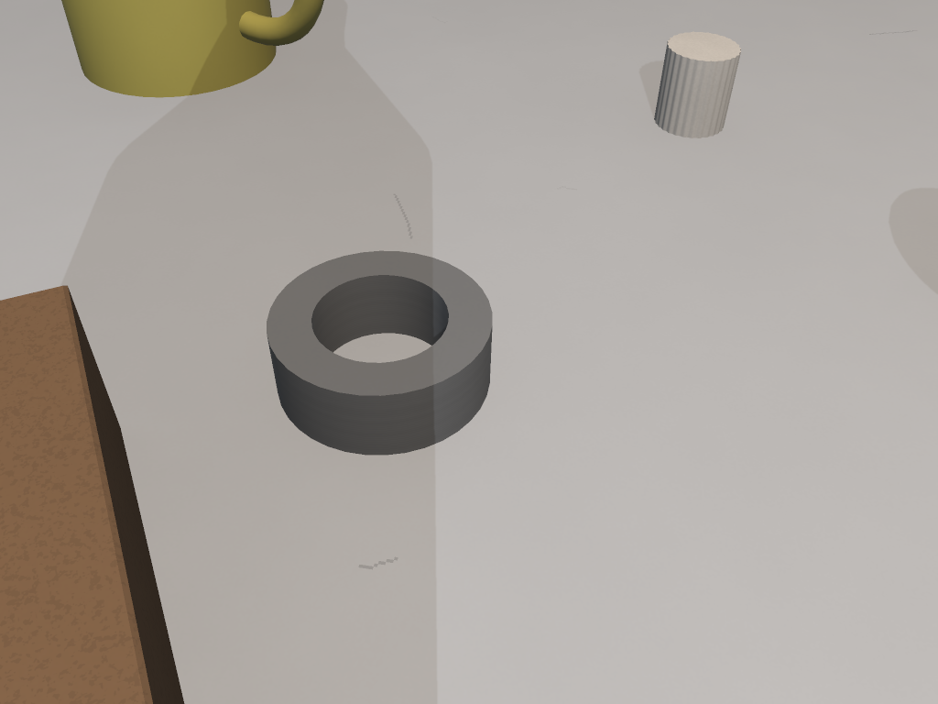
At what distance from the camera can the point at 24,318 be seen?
16.3 centimetres

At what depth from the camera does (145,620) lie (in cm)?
12.9

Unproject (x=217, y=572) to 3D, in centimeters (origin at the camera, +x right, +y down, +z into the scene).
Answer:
(-5.0, 4.4, 17.2)

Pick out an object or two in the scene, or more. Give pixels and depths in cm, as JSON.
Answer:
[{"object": "cap", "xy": [696, 84], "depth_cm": 29.5}]

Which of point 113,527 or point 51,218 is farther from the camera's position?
point 51,218

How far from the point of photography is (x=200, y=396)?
0.209 m

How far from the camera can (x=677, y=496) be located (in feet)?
0.618

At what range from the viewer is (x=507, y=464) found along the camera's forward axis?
0.195 m

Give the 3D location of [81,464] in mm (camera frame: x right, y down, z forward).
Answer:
(-61, 18, 137)

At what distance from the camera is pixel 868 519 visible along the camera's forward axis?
18.5 cm

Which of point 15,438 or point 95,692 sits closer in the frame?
point 95,692

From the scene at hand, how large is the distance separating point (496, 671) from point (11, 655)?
8.1 cm

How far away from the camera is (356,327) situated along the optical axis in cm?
22.3

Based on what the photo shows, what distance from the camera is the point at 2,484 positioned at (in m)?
0.134

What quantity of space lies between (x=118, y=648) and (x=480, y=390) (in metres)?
0.106

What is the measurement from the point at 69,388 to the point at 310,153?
0.165 m

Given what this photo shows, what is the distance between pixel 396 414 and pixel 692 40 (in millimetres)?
191

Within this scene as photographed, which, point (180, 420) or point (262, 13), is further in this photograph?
point (262, 13)
